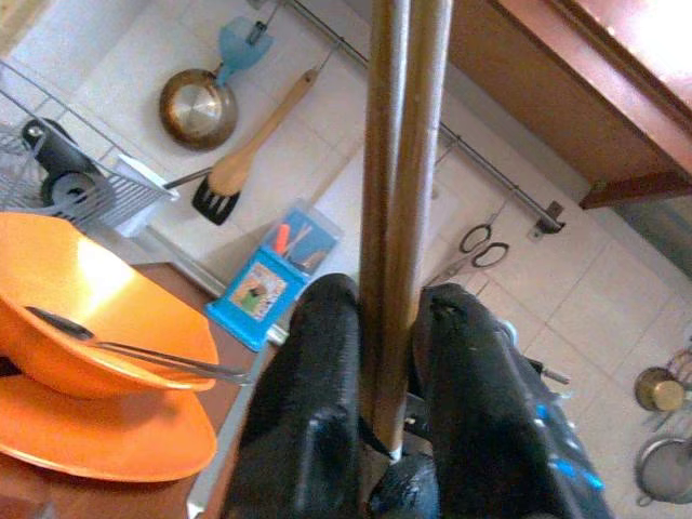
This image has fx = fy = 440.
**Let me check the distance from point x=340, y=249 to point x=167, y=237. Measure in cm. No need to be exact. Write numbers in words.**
thirty-three centimetres

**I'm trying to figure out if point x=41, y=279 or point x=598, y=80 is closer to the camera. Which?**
point x=41, y=279

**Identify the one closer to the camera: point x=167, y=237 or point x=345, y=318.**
point x=345, y=318

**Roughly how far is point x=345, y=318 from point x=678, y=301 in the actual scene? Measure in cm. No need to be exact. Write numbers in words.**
one hundred seven centimetres

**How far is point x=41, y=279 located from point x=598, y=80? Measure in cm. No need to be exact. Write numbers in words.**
sixty-eight centimetres

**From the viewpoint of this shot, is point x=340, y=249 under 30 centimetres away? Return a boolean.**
false

